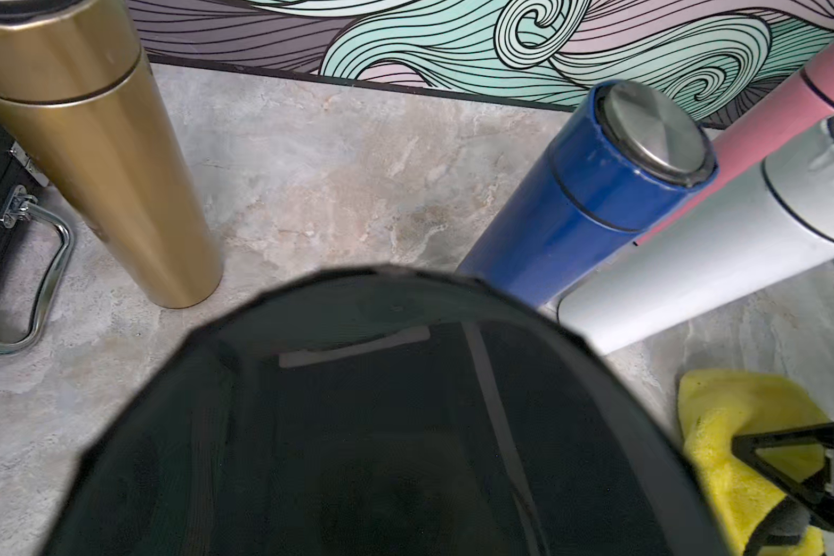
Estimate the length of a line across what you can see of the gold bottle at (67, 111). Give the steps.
Physical size ≈ 6.3 cm
Edge pixels: (24, 148), (142, 49)
Size in pixels = √((142 - 24)² + (148 - 49)²) = 154 px
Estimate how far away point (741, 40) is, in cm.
51.8
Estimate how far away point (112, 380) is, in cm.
27.0
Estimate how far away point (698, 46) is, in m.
0.520
